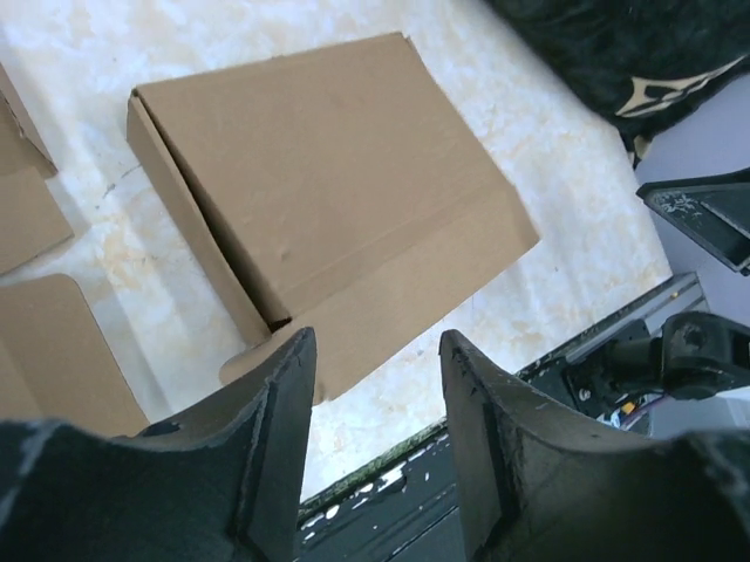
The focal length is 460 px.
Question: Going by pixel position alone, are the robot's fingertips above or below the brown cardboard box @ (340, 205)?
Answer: Below

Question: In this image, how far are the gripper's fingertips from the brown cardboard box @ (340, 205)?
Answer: About 19.3 cm

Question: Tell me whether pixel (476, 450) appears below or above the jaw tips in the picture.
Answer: Below

